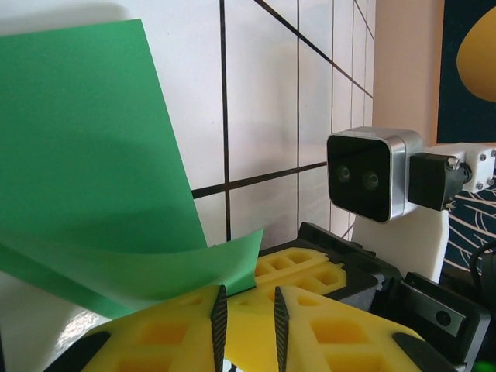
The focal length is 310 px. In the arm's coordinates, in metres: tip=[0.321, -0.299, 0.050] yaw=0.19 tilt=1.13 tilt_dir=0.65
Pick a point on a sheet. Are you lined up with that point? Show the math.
Sheet: pixel (93, 155)
Going straight down, the gripper lands at: (155, 278)
Offset right in the image ≈ -0.025 m
Offset up in the image ≈ 0.044 m
Image right, in the arm's axes = (cos(yaw), sin(yaw)) = (cos(0.19), sin(0.19)) = (0.982, 0.189)
Image up, in the arm's axes = (-sin(yaw), cos(yaw)) = (-0.189, 0.982)
Move = offset right · image right + offset up · image up = -0.025 · (0.982, 0.189) + 0.044 · (-0.189, 0.982) = (-0.033, 0.038) m
New position = tip + move = (0.321, -0.299) + (-0.033, 0.038) = (0.288, -0.261) m
Length of the move = √((-0.033)² + 0.038²) = 0.050 m
Lined up (within 0.02 m)? 0.050 ≥ 0.02, so no
